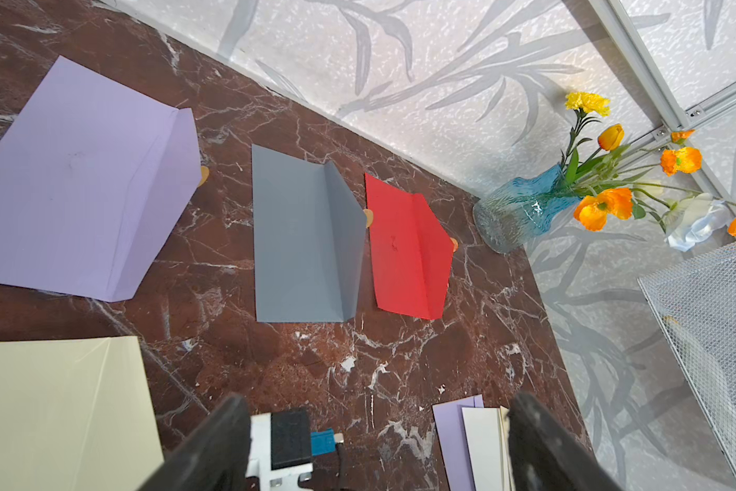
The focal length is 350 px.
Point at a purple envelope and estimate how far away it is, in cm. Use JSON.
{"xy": [59, 204], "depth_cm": 29.5}
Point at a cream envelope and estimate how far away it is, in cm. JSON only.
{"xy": [5, 422], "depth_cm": 22.3}
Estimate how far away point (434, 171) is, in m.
0.79
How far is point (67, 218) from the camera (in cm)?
29.5
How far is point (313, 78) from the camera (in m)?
0.58
